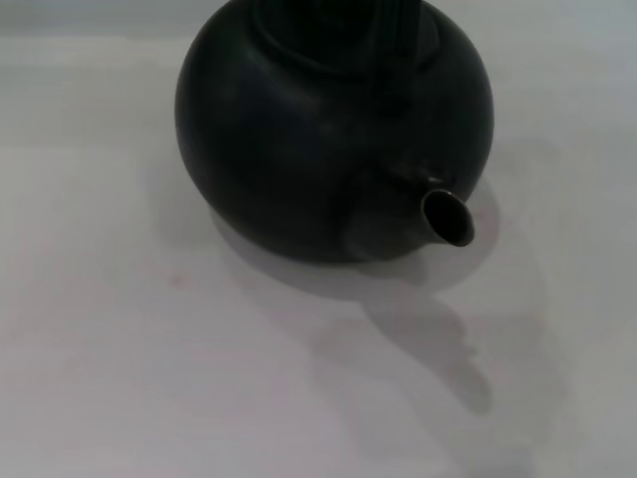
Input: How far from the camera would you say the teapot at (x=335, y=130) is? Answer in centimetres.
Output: 21.0
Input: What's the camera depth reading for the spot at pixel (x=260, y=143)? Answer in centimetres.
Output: 21.9
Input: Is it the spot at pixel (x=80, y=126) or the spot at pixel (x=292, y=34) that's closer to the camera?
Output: spot at pixel (x=292, y=34)
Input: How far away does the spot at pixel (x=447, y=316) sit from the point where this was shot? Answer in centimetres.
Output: 25.8
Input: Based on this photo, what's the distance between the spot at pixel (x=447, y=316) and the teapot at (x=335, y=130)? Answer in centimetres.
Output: 9.8
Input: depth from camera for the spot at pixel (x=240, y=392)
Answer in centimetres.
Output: 22.6
